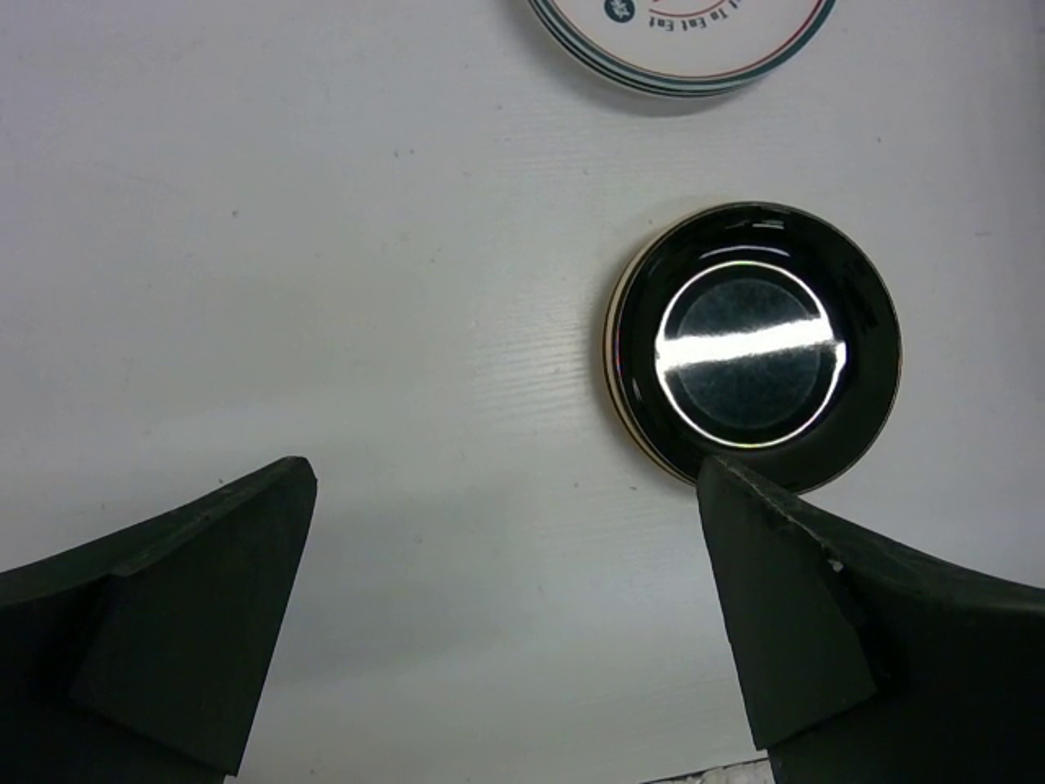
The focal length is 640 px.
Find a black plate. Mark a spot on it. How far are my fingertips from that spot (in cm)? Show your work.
Where the fingertips would meet: pixel (501, 471), depth ≈ 14.9 cm
Black plate: pixel (753, 330), depth ≈ 32.6 cm
Ahead = object depth − fingertip depth = 32.6 − 14.9 = 17.7 cm
Right of the fingertips ≈ 12.2 cm
Down from the fingertips ≈ -5.2 cm
Straight-line distance = √(ahead² + right² + down²) = √(17.7² + 12.2² + (-5.2)²) = 22.1 cm
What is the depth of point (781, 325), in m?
0.327
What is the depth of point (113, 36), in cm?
30.6
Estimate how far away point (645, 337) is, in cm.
31.4
